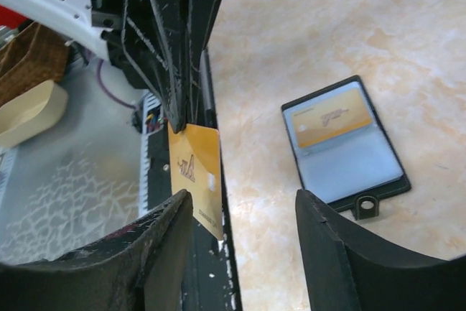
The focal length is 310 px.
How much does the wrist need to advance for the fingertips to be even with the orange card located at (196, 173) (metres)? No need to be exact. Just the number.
0.02

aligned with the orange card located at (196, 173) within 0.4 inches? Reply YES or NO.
NO

